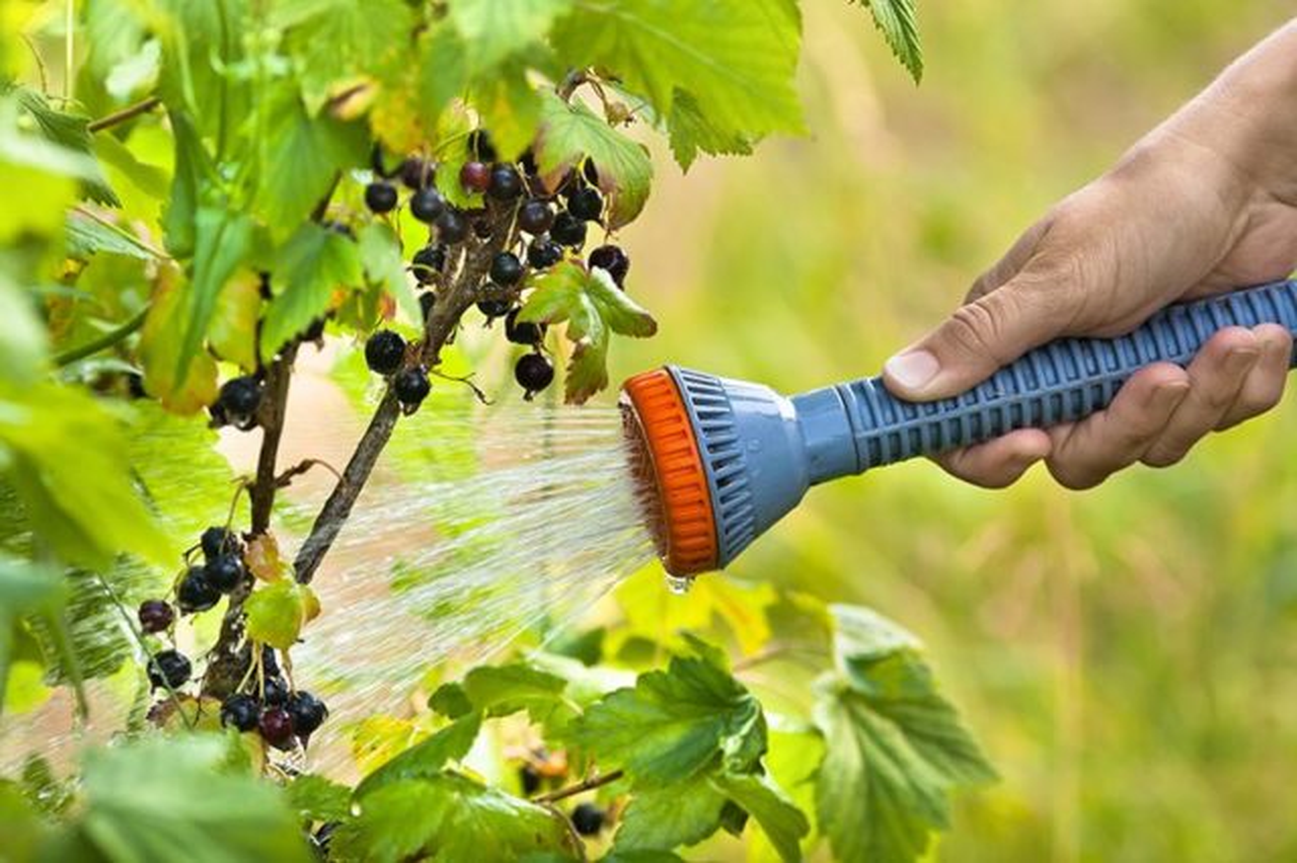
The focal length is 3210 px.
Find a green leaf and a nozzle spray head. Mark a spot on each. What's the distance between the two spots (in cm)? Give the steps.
Green leaf: at (675, 724), depth ≈ 104.3 cm
Nozzle spray head: at (712, 462), depth ≈ 103.1 cm
Gap in the image plane ≈ 8.6 cm
Depth gap = 104.3 − 103.1 = 1.2 cm
Straight-line distance = √(gap in the image plane² + depth gap²) = √(8.6² + 1.2²) = 8.7 cm
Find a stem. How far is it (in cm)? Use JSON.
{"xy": [388, 406], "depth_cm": 98.3}
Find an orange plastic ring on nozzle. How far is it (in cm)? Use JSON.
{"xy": [675, 475], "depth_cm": 102.6}
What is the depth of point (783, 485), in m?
1.058
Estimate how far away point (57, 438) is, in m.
0.741
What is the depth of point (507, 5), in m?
0.806
